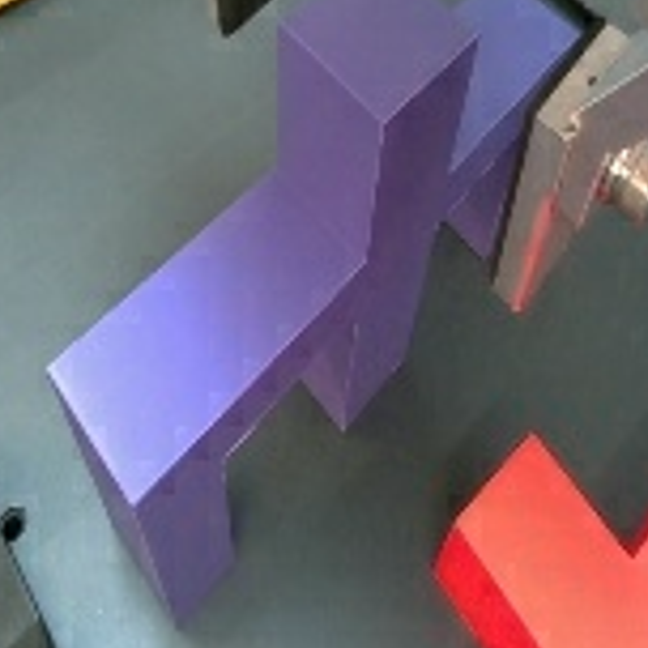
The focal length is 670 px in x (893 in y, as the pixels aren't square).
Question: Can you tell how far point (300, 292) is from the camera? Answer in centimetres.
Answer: Looks like 14.7 centimetres.

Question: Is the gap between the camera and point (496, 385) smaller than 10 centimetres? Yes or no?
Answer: no

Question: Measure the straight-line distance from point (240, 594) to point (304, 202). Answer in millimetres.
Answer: About 85 millimetres apart.

